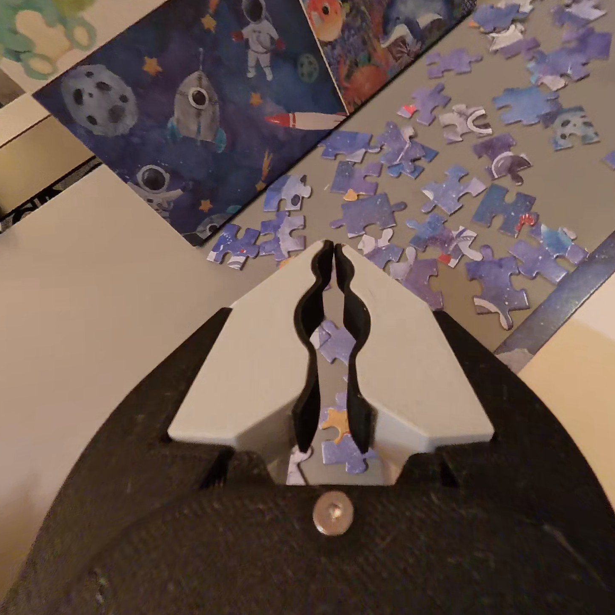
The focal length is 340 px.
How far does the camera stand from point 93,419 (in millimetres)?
221

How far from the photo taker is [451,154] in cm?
21.4

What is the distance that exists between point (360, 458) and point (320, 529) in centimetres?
12.9

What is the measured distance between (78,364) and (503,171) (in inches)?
11.73

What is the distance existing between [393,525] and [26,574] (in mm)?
51

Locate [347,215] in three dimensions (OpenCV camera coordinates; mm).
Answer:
(28, -63, 220)

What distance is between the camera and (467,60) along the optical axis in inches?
9.30

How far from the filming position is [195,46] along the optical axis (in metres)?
0.182

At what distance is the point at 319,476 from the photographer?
175 millimetres

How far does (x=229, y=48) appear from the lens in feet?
0.620

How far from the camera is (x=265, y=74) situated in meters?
0.205

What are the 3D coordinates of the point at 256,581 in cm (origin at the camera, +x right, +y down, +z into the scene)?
(-0.6, 3.4, 4.7)

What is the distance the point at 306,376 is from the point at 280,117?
205 millimetres

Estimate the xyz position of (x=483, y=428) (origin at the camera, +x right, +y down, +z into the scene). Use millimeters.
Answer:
(35, 23, 65)

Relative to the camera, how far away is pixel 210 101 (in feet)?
0.653

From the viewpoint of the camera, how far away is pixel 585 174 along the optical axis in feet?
0.603
